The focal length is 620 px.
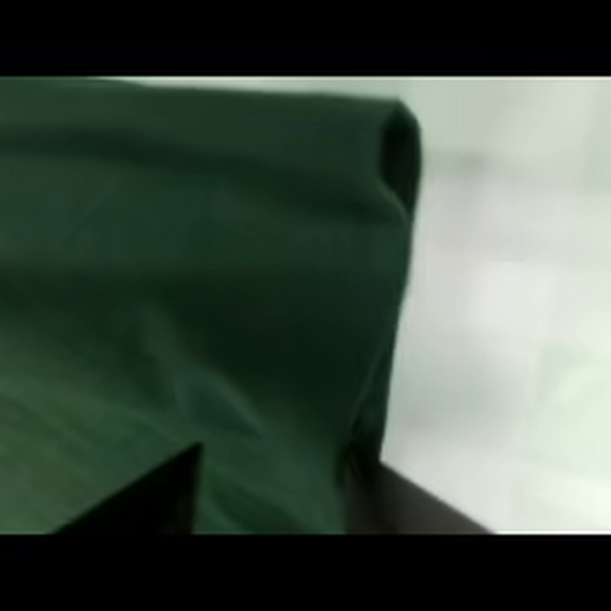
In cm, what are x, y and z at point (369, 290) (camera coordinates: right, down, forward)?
(3.4, -1.6, 20.3)

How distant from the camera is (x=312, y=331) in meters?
0.219

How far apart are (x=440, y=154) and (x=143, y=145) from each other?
10.0cm

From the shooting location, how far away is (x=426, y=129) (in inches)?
6.35

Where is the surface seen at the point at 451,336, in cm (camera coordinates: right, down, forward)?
(5.6, -0.1, 18.7)

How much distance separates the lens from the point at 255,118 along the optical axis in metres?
0.192

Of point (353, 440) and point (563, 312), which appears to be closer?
point (563, 312)

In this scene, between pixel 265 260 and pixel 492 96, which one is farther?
pixel 265 260

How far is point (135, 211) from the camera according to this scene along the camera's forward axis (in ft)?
0.734

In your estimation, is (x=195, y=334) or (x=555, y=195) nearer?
(x=555, y=195)

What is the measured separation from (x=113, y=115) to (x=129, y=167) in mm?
17

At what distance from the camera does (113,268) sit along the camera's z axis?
9.39 inches

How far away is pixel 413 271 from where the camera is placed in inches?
7.41

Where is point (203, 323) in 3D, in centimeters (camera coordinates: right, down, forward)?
(-2.3, -0.6, 23.5)

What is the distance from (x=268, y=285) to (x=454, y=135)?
8.2 centimetres

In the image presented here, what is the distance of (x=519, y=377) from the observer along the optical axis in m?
0.183

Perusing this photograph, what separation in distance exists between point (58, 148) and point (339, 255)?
10.7 cm

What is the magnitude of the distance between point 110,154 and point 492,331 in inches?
5.47

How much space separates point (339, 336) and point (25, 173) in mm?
129

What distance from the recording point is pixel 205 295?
22.9 centimetres

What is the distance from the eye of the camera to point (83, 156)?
22.0 cm
